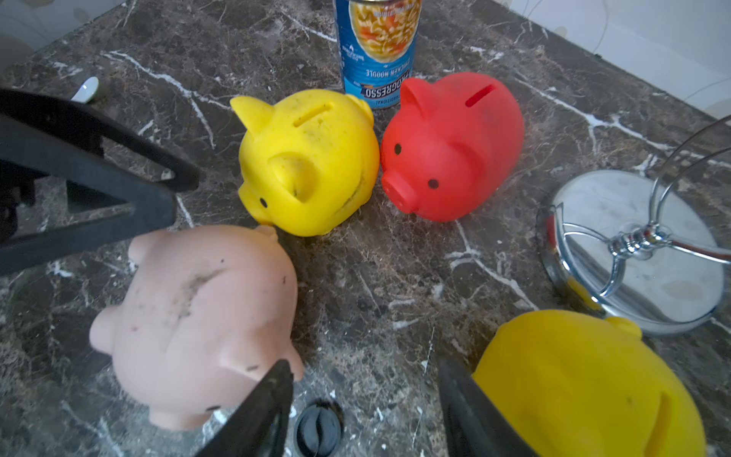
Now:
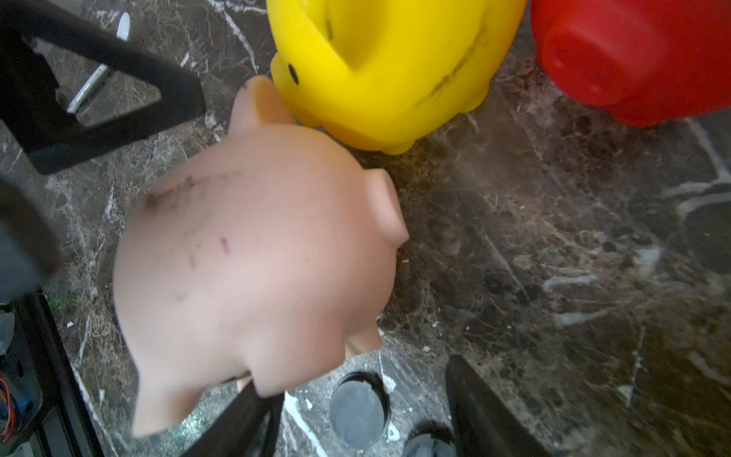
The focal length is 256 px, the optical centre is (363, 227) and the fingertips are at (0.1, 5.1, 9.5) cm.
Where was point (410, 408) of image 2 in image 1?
[305, 391]
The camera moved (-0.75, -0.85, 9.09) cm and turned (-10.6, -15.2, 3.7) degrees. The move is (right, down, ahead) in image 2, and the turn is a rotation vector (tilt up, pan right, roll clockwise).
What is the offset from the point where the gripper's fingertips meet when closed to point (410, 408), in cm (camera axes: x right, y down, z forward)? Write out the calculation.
Same point in image 1: (305, 391)
Lens distortion: small
Without the rotation = (305, 391) rotated by (10.6, 15.2, -3.7) degrees = (384, 329)
Disparity in y = 329 - 408 = -79 px
Pixels from centre = 329 - 227 = 102 px
Depth = (focal length · move down - pixels from centre · move ahead) / disparity = (256 · (-0.85) - 102 · 9.09) / (-79) = (-217.6 - 927.18) / (-79) = -1144.78 / (-79) = 14.5 cm
Right of the camera ≈ 2.6 cm
Down from the camera ≈ 9.6 cm
From the fingertips = (right, down, depth) - fingertips = (2.6, 9.6, 14.5) - (0.1, 5.1, 9.5) = (2.5, 4.5, 5.0) cm
Between the fingers? no
